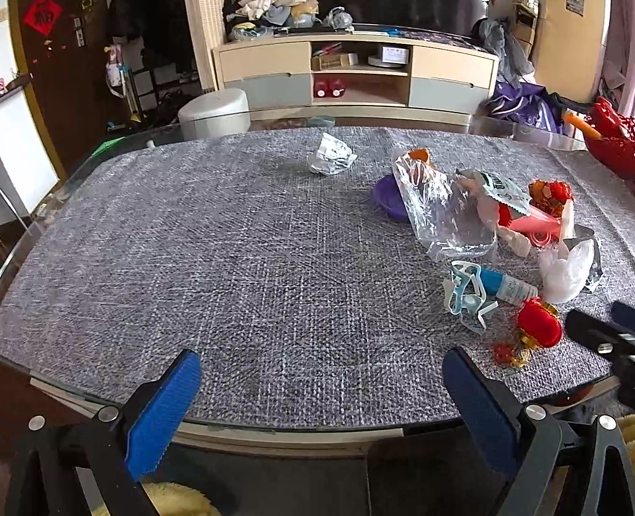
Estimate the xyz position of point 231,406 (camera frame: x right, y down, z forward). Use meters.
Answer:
(-0.052, 0.088, 0.156)

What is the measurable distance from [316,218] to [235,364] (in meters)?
0.15

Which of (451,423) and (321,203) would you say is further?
(321,203)

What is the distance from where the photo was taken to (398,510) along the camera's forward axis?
21.0 centimetres

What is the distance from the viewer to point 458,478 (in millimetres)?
222

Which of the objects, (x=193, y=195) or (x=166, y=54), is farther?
(x=166, y=54)

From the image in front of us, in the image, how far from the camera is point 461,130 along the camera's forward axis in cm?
41.9

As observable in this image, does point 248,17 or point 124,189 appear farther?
point 248,17

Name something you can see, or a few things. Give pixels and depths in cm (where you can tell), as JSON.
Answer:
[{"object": "pink tube", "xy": [536, 225], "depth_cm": 22.7}, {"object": "grey cloth", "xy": [228, 271], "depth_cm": 23.2}, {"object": "clear plastic bag", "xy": [440, 218]}, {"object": "table", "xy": [276, 434], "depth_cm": 14.9}, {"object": "red basket", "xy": [623, 145]}, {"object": "purple dish", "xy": [387, 193], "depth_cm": 27.9}]

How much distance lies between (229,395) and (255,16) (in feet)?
5.85

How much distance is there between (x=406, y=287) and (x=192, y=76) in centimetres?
196.5

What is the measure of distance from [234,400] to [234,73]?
156.3 cm

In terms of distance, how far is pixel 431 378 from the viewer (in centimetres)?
16.2

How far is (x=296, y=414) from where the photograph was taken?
0.15 m

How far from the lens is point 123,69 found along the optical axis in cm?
137.4

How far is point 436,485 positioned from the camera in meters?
0.22

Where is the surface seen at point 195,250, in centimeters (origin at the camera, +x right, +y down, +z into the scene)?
(-10.9, -0.7, 25.0)

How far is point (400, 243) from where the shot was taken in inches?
9.58
